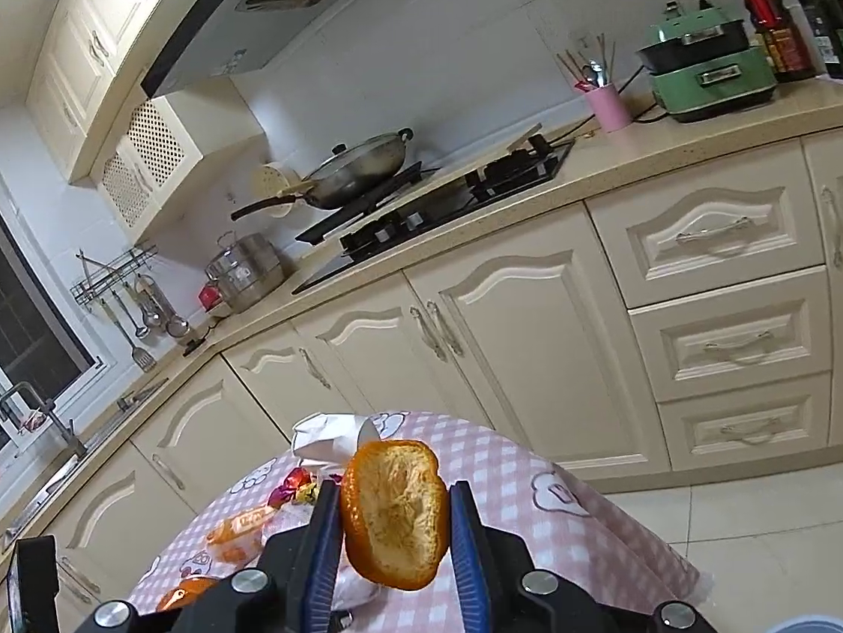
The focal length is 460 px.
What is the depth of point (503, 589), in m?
0.08
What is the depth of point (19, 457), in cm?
132.8
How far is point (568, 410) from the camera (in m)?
0.98
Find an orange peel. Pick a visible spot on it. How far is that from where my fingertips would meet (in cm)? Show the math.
Where the fingertips would meet: at (400, 507), depth ≈ 12.9 cm
Orange peel: at (394, 518), depth ≈ 11.8 cm
Ahead = object depth − fingertip depth = 11.8 − 12.9 = -1.1 cm
Right of the fingertips ≈ -0.2 cm
Down from the fingertips ≈ 0.0 cm
Total distance = √(ahead² + right² + down²) = √((-1.1)² + (-0.2)² + 0.0²) = 1.1 cm
